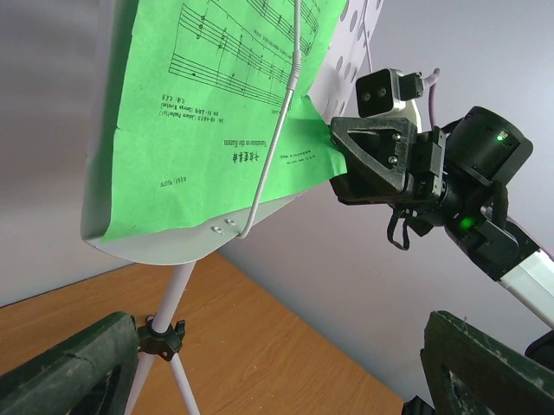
**I need to know which of point [503, 104] and point [192, 89] is farther from the camera.**
point [503, 104]

**Which is the far one, point [459, 212] or point [400, 43]?**
point [400, 43]

**Estimate depth: point [317, 150]. Measure in centimetres. Just the number.**
26.3

**how far between point [138, 315] and point [317, 150]
Measure in centimetres. Just the number.**
60.7

**Tell me the distance between the camera and point [138, 315]. Measure in centimetres. Just the number.**
70.4

**I'd like the distance from the camera to point [70, 255]. Measure in centimetres. Just the number.**
66.6

